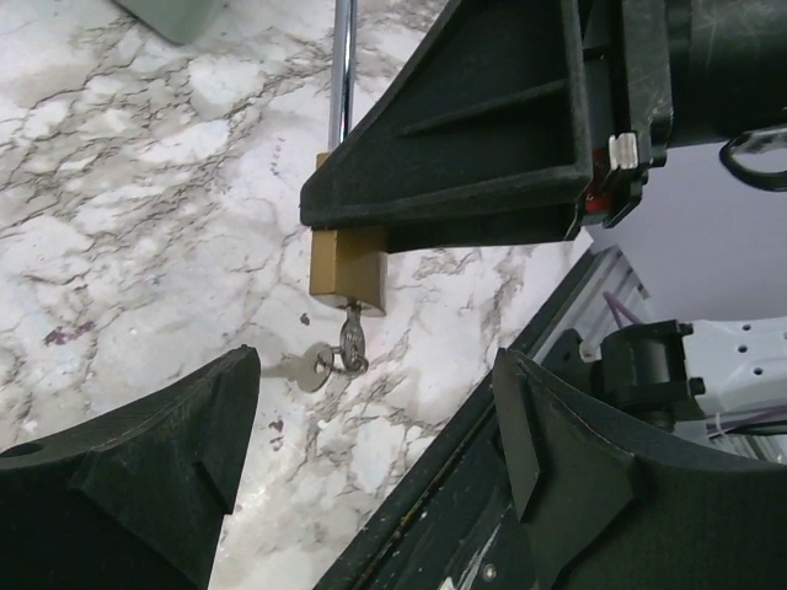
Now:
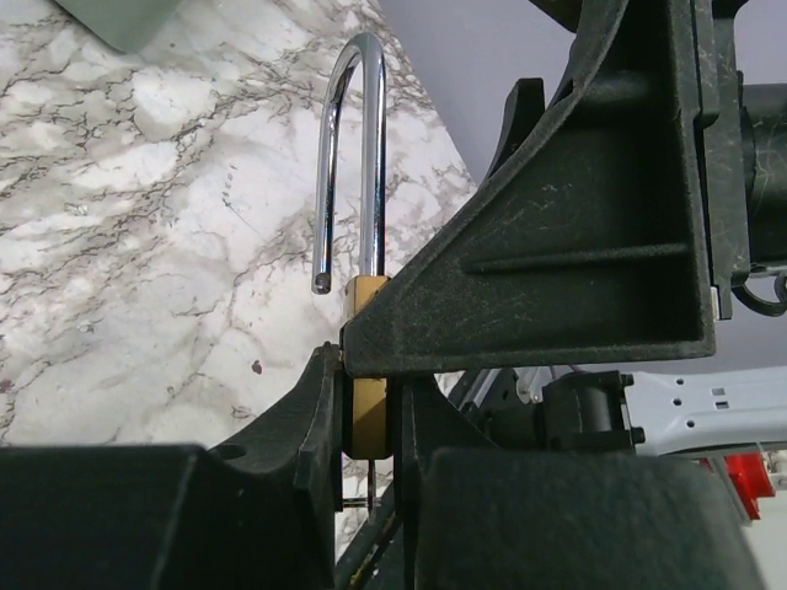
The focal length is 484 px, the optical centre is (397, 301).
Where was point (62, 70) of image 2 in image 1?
[129, 64]
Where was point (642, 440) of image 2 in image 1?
[702, 391]
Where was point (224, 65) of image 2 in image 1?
[271, 48]
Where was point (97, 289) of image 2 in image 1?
[161, 248]
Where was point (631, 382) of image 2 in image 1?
[690, 332]
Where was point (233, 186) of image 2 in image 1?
[280, 156]
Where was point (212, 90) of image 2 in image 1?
[260, 71]
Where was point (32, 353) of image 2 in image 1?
[110, 300]
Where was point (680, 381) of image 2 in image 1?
[747, 327]
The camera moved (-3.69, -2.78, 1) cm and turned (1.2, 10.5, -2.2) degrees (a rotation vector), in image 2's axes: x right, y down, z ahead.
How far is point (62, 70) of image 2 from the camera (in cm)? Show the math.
Same point in image 1: (129, 64)
Lens distortion: small
With the camera's turn undone = (129, 64) rotated by (-1.2, -10.5, 2.2) degrees = (13, 34)
Disparity in x = 13 - 62 = -49 px
Pixels from centre = 13 - 397 = -384 px
Depth = (focal length · move right - pixels from centre · move ahead) / disparity = (484 · (-3.69) - (-384) · 1) / (-49) = (-1785.96 - (-384)) / (-49) = -1401.96 / (-49) = 28.6 cm
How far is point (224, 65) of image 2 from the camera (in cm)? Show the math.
Same point in image 1: (271, 48)
Lens distortion: small
With the camera's turn undone = (271, 48) rotated by (-1.2, -10.5, 2.2) degrees = (183, 38)
Disparity in x = 183 - 224 = -41 px
Pixels from centre = 183 - 397 = -214 px
Depth = (focal length · move right - pixels from centre · move ahead) / disparity = (484 · (-3.69) - (-214) · 1) / (-41) = (-1785.96 - (-214)) / (-41) = -1571.96 / (-41) = 38.3 cm
